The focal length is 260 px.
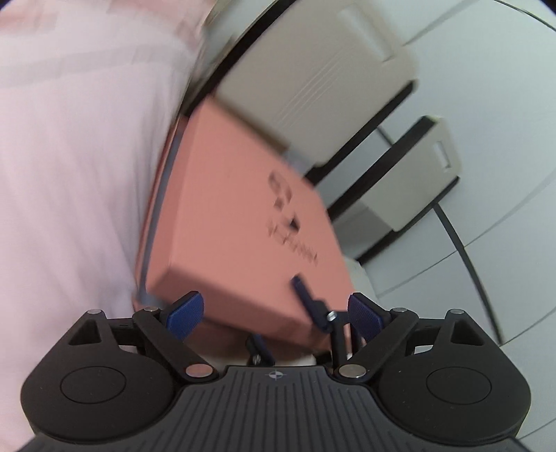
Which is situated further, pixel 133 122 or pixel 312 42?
pixel 312 42

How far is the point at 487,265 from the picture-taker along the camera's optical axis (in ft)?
1.981

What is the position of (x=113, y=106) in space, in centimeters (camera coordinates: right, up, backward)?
(-16.6, 12.9, -20.5)

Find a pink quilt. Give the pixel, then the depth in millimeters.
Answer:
[76,146], 148 millimeters

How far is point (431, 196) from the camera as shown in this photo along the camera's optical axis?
743 mm

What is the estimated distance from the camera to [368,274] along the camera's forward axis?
2.970ft

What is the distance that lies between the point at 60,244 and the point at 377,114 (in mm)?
563

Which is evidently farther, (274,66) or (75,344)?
(274,66)

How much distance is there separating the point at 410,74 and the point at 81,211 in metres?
0.592

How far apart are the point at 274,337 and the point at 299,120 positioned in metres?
0.390

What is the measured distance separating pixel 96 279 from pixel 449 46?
1.554 meters

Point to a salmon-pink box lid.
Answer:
[239, 215]

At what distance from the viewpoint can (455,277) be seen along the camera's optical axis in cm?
67.5

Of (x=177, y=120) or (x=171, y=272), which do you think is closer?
(x=171, y=272)

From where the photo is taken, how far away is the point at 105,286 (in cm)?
14.6

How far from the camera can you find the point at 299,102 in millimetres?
432

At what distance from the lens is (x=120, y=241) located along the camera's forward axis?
0.174 m

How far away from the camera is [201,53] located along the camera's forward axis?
0.580 metres

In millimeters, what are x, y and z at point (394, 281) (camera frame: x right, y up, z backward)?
(409, -167, -825)
